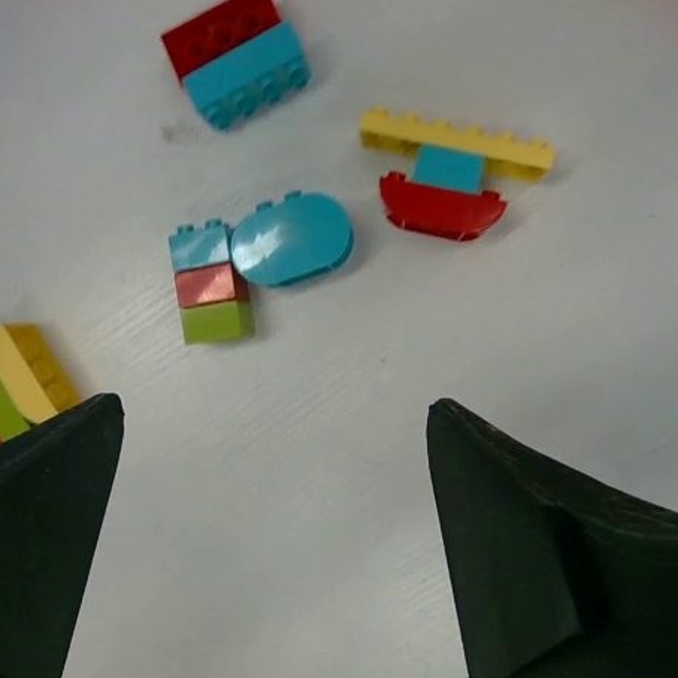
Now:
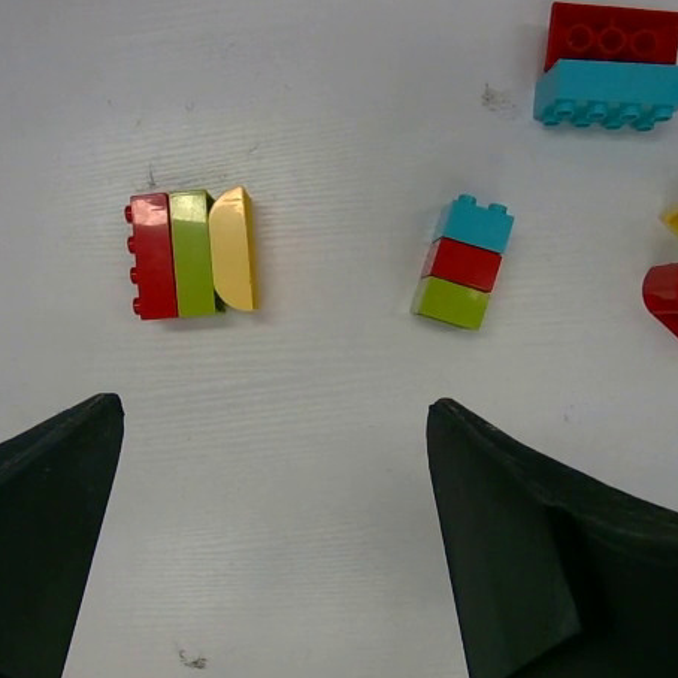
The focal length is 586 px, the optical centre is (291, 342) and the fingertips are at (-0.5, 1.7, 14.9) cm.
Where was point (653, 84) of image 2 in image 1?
[266, 51]
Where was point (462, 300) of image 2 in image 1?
[219, 316]
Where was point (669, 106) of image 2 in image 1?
[295, 58]
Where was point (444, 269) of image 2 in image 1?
[190, 299]
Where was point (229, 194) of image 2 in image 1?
out of view
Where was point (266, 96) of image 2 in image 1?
[3, 237]
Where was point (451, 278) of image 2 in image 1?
[199, 303]
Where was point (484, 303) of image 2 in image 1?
[238, 309]
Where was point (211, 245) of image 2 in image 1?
[3, 383]
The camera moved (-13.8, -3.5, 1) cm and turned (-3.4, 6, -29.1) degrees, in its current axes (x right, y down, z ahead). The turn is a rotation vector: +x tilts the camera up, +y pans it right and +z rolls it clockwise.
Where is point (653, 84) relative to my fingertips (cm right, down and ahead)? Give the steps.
In image 1: (266, 51)
Lens distortion: small
With the camera's turn undone = (266, 51) rotated by (3.4, -6, 29.1) degrees = (363, 19)
Disparity in x = 363 - 653 = -290 px
Pixels from centre = 363 - 291 = 72 px
Depth = (focal length * move right - pixels from centre * move ahead) / disparity = (586 * (-13.8) - 72 * 1) / (-290) = (-8086.8 - 72) / (-290) = -8158.8 / (-290) = 28.1 cm
Right of the camera ≈ 17.6 cm
Down from the camera ≈ -12.6 cm
Offset = (right, down, depth) - fingertips = (17.6, -12.6, 28.1) - (-0.5, 1.7, 14.9) = (18.1, -14.3, 13.2) cm
Between the fingers? no
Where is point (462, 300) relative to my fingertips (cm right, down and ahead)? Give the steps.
In image 1: (219, 316)
Lens distortion: small
With the camera's turn undone = (219, 316) rotated by (3.4, -6, 29.1) degrees = (189, 234)
Disparity in x = 189 - 462 = -273 px
Pixels from centre = 189 - 291 = -102 px
Depth = (focal length * move right - pixels from centre * move ahead) / disparity = (586 * (-13.8) - (-102) * 1) / (-273) = (-8086.8 - (-102)) / (-273) = -7984.8 / (-273) = 29.2 cm
Right of the camera = (x - centre x) * depth / focal length = (462 - 291) * 29.2 / 586 = 8.5 cm
Down from the camera = (y - centre y) * depth / focal length = (300 - 342) * 29.2 / 586 = -2.1 cm
Offset = (right, down, depth) - fingertips = (8.5, -2.1, 29.2) - (-0.5, 1.7, 14.9) = (9.0, -3.8, 14.3) cm
Between the fingers? no
